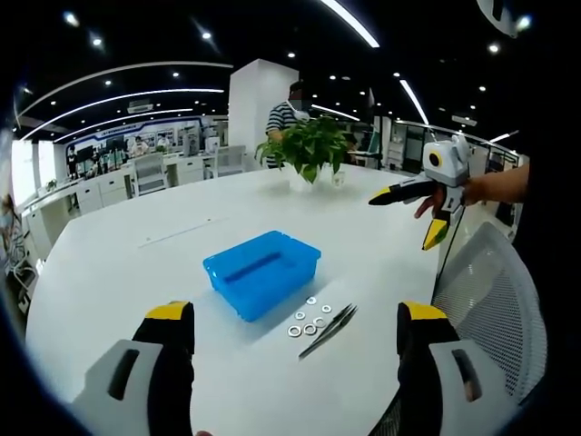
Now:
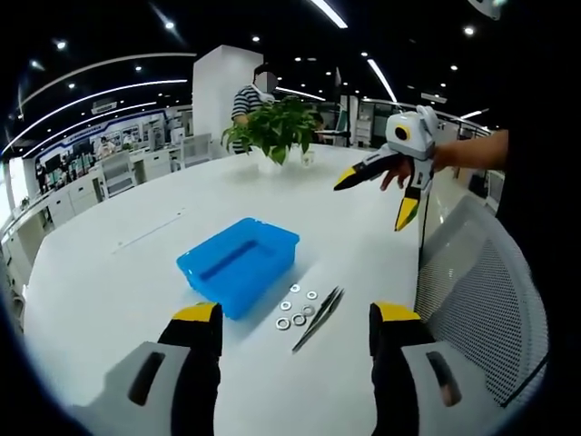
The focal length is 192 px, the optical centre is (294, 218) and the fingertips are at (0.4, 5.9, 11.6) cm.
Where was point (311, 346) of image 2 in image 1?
[319, 354]
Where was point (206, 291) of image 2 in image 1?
[227, 292]
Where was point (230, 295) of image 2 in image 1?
[249, 299]
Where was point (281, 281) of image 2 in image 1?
[299, 292]
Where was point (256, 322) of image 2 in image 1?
[269, 327]
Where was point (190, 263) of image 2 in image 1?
[215, 266]
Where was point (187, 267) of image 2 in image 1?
[212, 270]
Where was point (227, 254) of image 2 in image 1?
[252, 262]
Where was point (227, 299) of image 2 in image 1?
[245, 302]
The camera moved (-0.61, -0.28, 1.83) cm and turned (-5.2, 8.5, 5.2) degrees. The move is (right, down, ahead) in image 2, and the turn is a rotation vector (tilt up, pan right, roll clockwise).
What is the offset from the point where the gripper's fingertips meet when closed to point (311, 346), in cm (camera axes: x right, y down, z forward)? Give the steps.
In image 1: (319, 354)
Lens distortion: too large to triangulate
Depth ≈ 19.3 cm
Right of the camera ≈ 2.0 cm
Down from the camera ≈ 15.3 cm
Offset = (right, down, depth) − fingertips = (2.0, 15.3, 19.3) − (0.4, 5.9, 11.6) = (1.6, 9.4, 7.7) cm
Between the fingers? no
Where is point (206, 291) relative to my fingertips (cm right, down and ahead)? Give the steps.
In image 1: (227, 292)
Lens distortion: too large to triangulate
Depth ≈ 20.5 cm
Right of the camera ≈ -10.7 cm
Down from the camera ≈ 8.9 cm
Offset = (right, down, depth) − fingertips = (-10.7, 8.9, 20.5) − (0.4, 5.9, 11.6) = (-11.1, 3.0, 8.9) cm
Between the fingers? no
